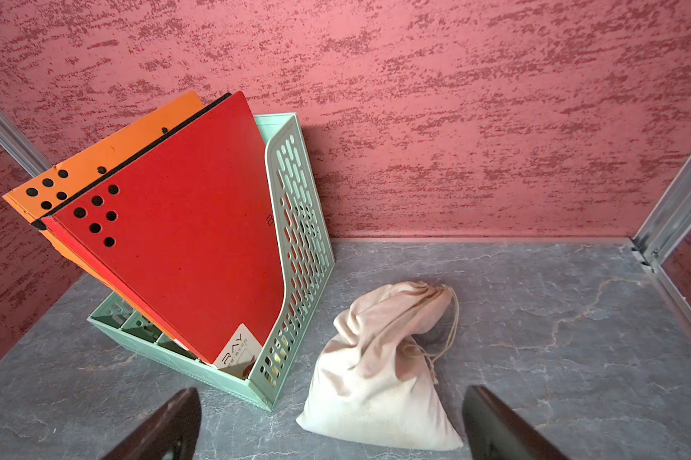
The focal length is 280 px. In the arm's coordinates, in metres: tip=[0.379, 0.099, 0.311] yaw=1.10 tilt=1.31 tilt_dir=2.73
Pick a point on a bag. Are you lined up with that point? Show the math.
Bag: at (372, 401)
Going straight down, the gripper lands: below the picture
Offset right in the picture ≈ 0.002 m
Offset up in the picture ≈ 0.072 m
Picture right, in the arm's axes = (cos(yaw), sin(yaw)) = (cos(1.10), sin(1.10)) = (0.454, 0.891)
Picture up, in the arm's axes = (-sin(yaw), cos(yaw)) = (-0.891, 0.454)
Move = offset right · picture right + offset up · picture up = 0.002 · (0.454, 0.891) + 0.072 · (-0.891, 0.454) = (-0.063, 0.034) m
Target = tip + move = (0.379, 0.099) + (-0.063, 0.034) = (0.316, 0.133) m
Length of the move = √((-0.063)² + 0.034²) = 0.072 m
Lined up (within 0.02 m)? 0.072 ≥ 0.02, so no
